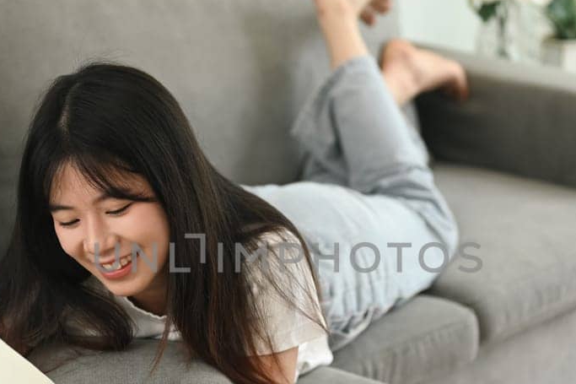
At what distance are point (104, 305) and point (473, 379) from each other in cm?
77

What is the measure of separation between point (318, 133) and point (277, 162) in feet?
0.31

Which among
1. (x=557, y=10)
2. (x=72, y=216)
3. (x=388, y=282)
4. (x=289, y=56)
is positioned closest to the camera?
(x=72, y=216)

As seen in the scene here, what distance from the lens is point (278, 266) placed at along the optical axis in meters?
1.63

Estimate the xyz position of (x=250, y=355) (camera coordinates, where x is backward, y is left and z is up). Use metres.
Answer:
(-1.57, 0.04, -0.19)

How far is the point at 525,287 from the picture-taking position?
2.19m

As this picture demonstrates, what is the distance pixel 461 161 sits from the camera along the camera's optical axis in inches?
109

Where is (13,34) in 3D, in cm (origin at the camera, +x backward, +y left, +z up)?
(-208, 43, 24)

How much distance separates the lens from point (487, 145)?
8.91ft

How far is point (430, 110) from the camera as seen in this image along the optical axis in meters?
2.80

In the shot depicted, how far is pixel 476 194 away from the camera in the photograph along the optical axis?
8.30 ft

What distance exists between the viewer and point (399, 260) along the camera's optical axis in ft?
6.89

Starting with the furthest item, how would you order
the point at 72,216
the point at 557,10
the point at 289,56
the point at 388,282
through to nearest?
the point at 557,10, the point at 289,56, the point at 388,282, the point at 72,216

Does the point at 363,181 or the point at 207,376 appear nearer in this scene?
the point at 207,376

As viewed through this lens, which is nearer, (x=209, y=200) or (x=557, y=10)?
(x=209, y=200)

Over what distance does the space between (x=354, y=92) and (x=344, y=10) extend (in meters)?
0.19

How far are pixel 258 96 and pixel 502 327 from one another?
0.60 meters

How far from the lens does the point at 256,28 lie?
2.41 metres

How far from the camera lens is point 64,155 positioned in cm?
151

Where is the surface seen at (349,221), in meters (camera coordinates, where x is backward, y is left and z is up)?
(-2.11, -0.10, -0.05)

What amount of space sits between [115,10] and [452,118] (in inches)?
33.2

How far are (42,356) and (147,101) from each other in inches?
13.5

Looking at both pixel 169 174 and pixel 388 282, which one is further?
pixel 388 282
